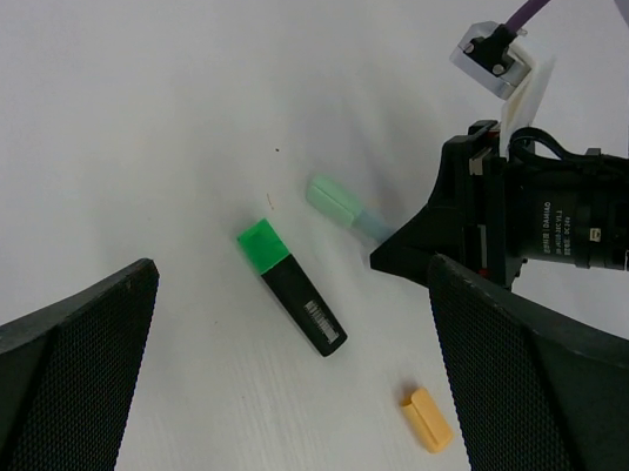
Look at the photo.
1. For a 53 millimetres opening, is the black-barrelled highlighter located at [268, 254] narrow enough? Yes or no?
yes
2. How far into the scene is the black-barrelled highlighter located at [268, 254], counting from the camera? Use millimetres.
323 millimetres
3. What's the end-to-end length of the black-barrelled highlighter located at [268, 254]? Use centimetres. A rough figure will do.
10 centimetres
